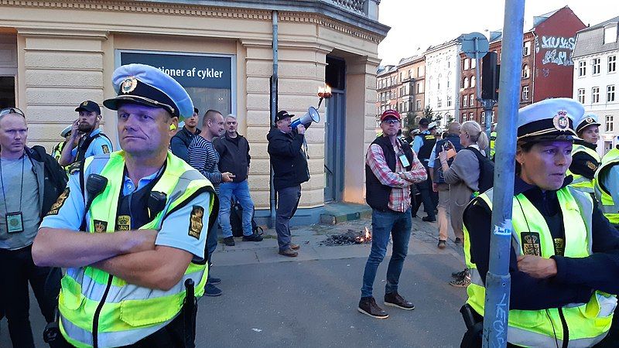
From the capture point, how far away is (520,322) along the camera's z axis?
202cm

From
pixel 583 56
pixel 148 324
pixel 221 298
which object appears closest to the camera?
pixel 148 324

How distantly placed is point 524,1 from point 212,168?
4.88 m

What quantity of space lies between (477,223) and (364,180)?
850 cm

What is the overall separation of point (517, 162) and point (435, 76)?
266 ft

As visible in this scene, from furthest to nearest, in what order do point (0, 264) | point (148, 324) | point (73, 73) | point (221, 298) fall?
point (73, 73), point (221, 298), point (0, 264), point (148, 324)

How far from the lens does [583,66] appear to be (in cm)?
5200

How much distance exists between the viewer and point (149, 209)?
1998mm

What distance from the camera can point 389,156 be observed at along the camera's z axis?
4.96m

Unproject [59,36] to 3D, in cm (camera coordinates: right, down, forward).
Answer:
(-419, -230, 796)

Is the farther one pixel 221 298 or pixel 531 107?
pixel 221 298

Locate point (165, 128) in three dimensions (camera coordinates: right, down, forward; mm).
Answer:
(-660, -207, 2174)

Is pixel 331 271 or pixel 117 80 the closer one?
pixel 117 80

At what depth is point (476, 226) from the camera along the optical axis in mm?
2113

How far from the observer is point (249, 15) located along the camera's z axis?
8.52 meters

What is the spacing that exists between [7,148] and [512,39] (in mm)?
3623

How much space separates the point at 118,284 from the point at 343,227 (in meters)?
7.14

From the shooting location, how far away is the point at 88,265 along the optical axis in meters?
1.92

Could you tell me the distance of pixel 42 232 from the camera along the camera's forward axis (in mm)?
2045

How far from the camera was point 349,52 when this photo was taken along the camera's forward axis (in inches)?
391

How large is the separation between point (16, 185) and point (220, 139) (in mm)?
3551

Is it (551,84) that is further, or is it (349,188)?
(551,84)

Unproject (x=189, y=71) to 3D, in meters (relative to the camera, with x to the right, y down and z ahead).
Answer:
(-2.18, -1.86, 8.62)
